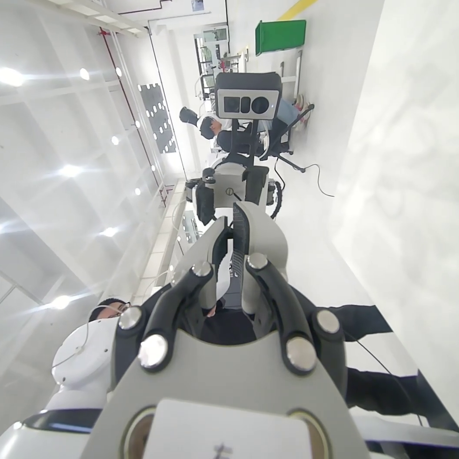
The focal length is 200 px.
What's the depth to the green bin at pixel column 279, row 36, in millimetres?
1914mm

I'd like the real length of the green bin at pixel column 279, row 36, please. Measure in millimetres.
490mm

